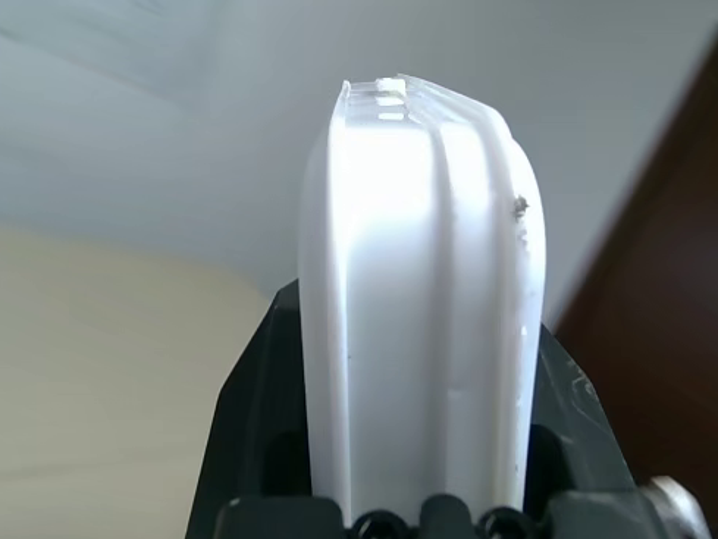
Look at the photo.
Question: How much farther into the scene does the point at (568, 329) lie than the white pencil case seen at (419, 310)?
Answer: 82.4 inches

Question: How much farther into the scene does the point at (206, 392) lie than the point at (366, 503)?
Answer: 26.8 inches

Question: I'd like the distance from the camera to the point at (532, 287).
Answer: 2.8 inches

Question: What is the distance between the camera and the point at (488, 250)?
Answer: 2.8 inches

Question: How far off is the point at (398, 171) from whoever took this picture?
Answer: 3.0 inches

